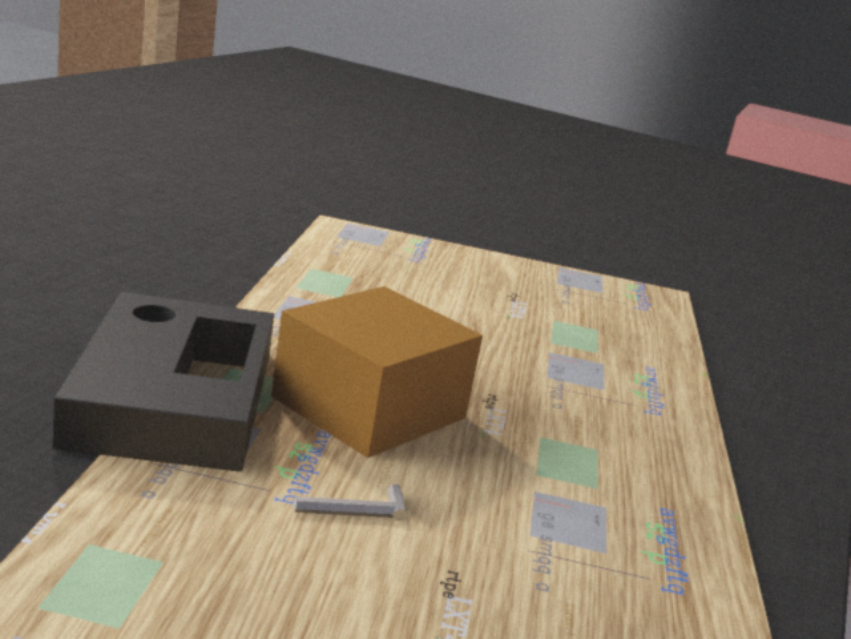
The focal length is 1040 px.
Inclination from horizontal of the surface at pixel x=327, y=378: 90°
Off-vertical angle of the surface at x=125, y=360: 90°
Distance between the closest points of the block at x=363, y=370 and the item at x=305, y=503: 1.2 inches
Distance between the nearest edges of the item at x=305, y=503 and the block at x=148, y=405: 1.2 inches
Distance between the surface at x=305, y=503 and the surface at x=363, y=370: 2.8 inches
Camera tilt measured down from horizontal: 23°
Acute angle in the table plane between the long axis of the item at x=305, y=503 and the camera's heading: 77°
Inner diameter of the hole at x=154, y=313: 0.8 inches
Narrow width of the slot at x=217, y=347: 1.2 inches
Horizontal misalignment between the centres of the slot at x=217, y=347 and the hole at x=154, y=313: 1.8 inches
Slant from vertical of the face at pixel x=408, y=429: 0°
